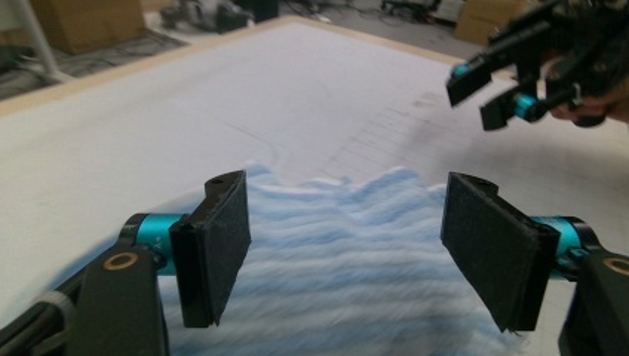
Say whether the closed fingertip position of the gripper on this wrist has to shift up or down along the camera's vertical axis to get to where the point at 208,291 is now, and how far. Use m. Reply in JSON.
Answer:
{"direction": "down", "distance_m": 0.018}

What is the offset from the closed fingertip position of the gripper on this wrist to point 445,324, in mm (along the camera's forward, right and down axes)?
(56, 60, 70)

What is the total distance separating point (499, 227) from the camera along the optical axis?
7.8 cm

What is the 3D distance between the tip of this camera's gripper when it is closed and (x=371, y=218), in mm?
118

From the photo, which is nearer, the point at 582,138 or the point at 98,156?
the point at 98,156

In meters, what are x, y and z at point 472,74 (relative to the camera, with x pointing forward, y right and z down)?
(0.255, 0.126, -0.082)

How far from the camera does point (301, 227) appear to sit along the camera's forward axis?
210mm

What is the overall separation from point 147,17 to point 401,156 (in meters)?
2.698

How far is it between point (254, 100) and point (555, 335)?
310 mm

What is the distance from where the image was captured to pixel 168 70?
0.382 meters

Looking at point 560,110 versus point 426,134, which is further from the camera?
point 426,134

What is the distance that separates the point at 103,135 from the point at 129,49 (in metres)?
2.101

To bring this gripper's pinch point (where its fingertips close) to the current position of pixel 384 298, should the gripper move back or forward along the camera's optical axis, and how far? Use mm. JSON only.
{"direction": "forward", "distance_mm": 62}

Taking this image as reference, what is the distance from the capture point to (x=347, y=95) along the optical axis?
0.373m

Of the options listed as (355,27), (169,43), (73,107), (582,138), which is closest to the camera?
(73,107)

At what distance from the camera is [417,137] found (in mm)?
316

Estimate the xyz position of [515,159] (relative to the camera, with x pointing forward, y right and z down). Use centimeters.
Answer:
(30.0, 18.8, -1.8)

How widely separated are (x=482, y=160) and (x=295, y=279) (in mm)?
213

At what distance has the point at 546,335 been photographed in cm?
17.2

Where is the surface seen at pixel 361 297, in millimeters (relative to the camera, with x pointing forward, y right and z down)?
(175, 25, 65)

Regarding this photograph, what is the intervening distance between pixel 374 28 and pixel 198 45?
2739 mm

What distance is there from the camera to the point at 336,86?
0.386m

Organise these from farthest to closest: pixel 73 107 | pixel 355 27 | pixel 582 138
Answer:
pixel 355 27
pixel 582 138
pixel 73 107

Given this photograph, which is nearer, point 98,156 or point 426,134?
point 98,156

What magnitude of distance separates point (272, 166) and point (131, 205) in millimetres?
104

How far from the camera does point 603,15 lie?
0.687ft

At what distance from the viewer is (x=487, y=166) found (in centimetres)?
28.8
